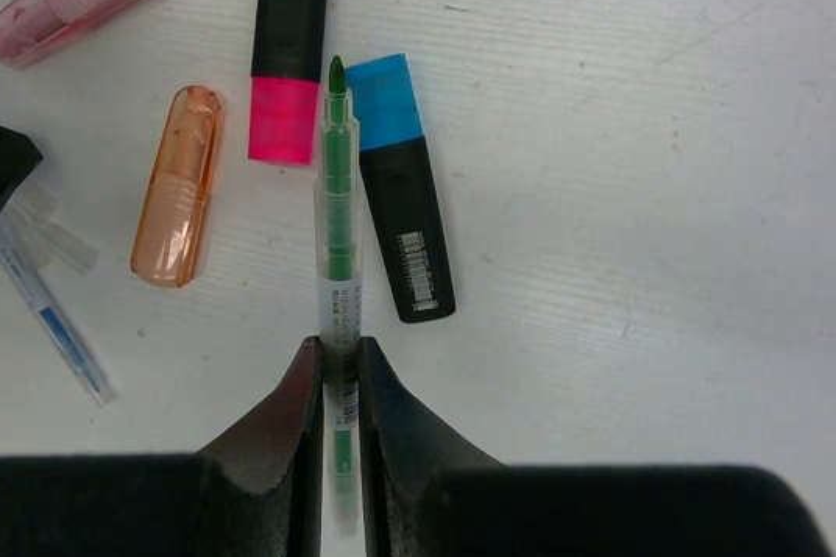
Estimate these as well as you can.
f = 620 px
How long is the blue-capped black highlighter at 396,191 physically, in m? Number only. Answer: 0.104
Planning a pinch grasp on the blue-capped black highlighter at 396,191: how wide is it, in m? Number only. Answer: 0.027
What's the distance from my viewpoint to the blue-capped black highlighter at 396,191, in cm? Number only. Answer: 23.9
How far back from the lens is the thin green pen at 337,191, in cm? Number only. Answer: 10.9
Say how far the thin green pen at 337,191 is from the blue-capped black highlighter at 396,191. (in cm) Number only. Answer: 13.2
